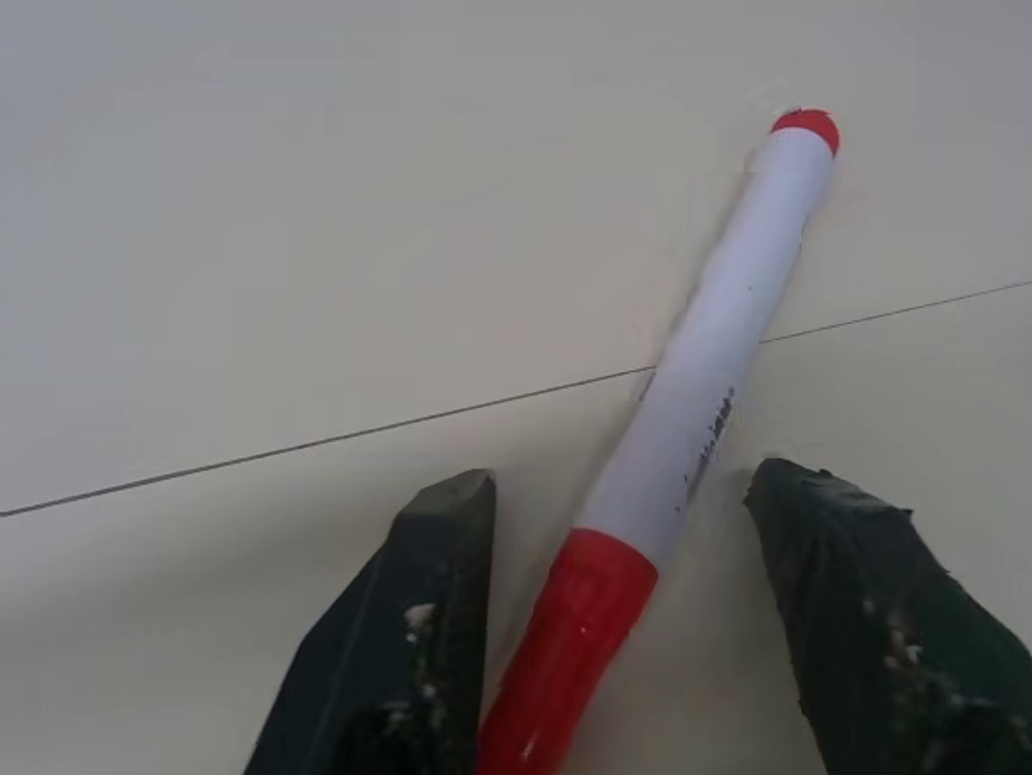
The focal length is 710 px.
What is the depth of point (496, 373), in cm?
11.6
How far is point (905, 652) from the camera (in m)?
0.063
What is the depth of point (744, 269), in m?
0.117
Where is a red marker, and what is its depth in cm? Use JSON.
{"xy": [707, 421], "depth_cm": 10.4}
